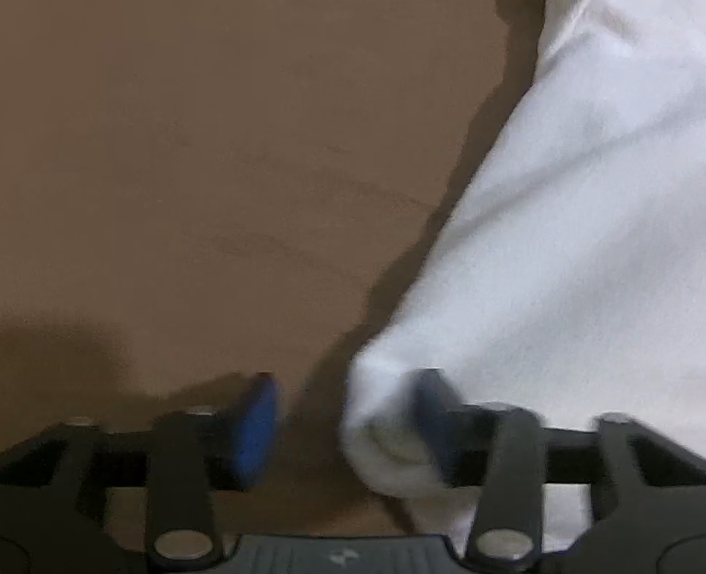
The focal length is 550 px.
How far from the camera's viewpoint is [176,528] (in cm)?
6.7

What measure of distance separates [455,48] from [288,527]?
0.226 m

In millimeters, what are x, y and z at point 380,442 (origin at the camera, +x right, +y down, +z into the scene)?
(7, 41, 140)

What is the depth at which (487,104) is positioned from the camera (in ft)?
0.750

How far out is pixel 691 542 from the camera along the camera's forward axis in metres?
0.058

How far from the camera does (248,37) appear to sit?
273mm

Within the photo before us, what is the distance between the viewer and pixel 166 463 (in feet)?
0.266

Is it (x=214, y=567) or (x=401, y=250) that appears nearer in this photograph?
(x=214, y=567)

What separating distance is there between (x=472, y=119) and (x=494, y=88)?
2.5 cm

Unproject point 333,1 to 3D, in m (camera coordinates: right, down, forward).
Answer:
(-0.011, -0.164, 0.285)

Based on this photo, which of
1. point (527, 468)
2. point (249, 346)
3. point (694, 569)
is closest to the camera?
point (694, 569)

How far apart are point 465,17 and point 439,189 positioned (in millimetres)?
127

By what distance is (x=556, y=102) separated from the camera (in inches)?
8.14

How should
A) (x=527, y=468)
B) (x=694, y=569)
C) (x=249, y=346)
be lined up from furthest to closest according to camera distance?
(x=249, y=346)
(x=527, y=468)
(x=694, y=569)

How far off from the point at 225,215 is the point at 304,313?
0.056 meters

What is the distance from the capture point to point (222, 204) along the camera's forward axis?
0.215 meters

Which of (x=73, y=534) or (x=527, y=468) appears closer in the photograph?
(x=73, y=534)

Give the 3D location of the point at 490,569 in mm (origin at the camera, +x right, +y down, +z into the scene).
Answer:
(18, 36, 62)

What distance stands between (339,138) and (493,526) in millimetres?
186

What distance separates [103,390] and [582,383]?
6.24 inches

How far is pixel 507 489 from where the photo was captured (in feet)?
0.252

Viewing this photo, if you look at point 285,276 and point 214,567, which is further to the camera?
point 285,276

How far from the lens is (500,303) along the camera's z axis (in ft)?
0.522
